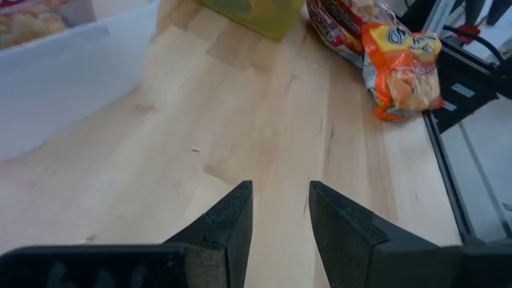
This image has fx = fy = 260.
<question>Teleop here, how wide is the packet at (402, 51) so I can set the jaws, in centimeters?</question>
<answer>8 cm</answer>
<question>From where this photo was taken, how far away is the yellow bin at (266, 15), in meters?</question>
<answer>0.29 m</answer>
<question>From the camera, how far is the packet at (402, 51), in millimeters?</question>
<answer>272 mm</answer>
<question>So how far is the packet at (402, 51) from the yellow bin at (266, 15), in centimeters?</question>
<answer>15 cm</answer>
